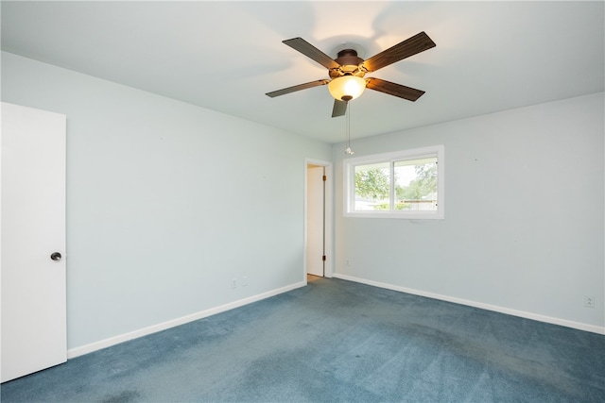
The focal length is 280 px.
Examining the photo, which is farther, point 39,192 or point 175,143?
point 175,143

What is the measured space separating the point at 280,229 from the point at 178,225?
62.5 inches

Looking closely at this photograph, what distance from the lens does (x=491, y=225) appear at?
11.7 feet

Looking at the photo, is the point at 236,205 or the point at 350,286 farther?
the point at 350,286

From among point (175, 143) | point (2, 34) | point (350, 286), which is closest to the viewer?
point (2, 34)

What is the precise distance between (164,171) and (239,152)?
1026mm

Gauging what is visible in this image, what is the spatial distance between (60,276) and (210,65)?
85.2 inches

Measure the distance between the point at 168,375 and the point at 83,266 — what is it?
4.08ft

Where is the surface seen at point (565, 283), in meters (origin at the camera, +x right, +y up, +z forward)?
(2.89, -0.90, 3.08)

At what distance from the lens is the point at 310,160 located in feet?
15.8

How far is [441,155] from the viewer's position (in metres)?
3.95

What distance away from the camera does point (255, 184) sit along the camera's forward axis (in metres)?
3.96

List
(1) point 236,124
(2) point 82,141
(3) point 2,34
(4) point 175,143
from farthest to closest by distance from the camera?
(1) point 236,124
(4) point 175,143
(2) point 82,141
(3) point 2,34

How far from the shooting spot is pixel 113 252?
105 inches

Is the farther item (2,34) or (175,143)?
(175,143)

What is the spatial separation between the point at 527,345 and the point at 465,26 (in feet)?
9.35

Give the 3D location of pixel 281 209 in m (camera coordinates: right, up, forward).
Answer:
(-0.33, -0.12, 4.33)

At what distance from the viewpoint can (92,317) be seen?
2.54 m

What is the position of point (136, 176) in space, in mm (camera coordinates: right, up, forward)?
(-1679, 249, 2836)

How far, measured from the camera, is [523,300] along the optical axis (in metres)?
3.33

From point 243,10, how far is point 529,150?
11.4 ft

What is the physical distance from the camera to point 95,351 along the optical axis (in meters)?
2.52

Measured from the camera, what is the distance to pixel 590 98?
9.70 ft
